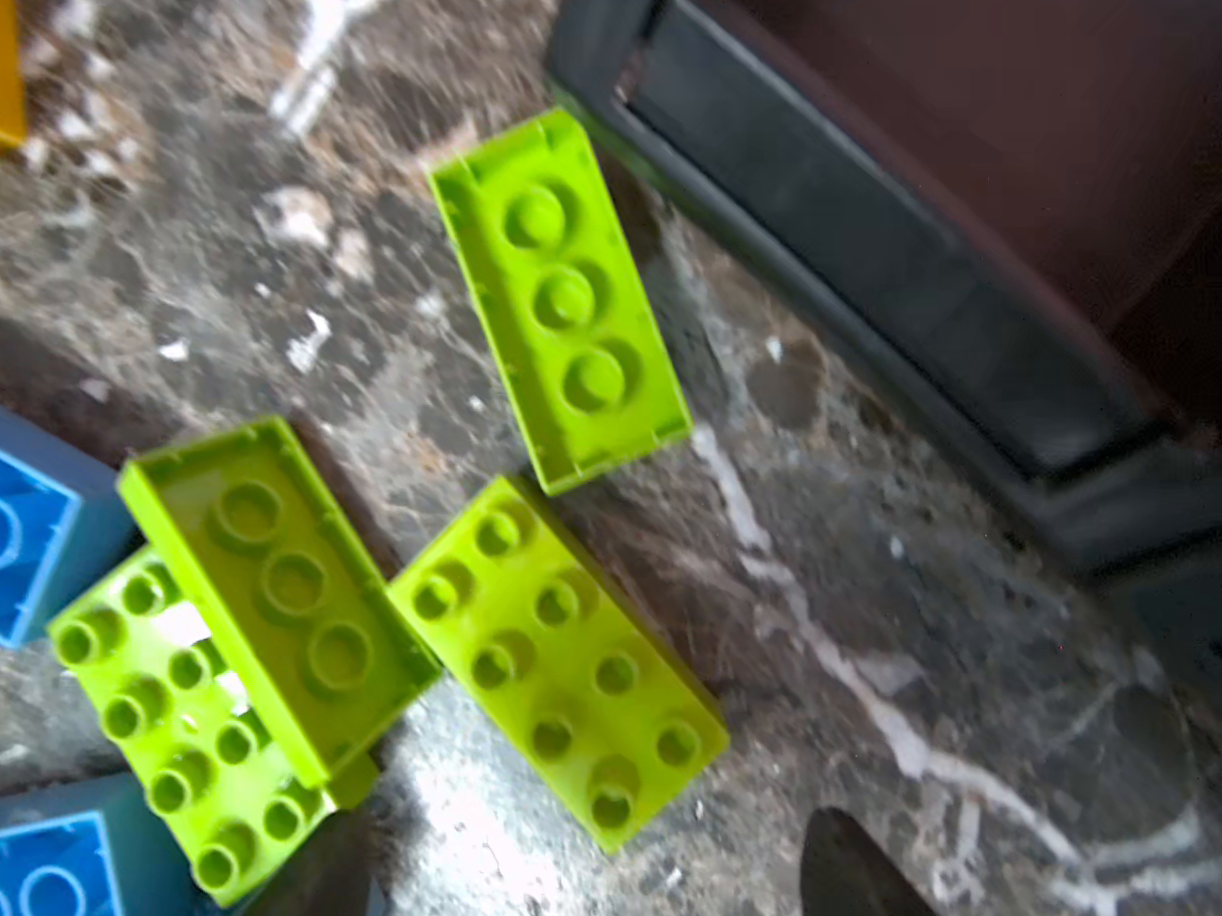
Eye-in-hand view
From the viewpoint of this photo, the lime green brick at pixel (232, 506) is 13.2cm away.
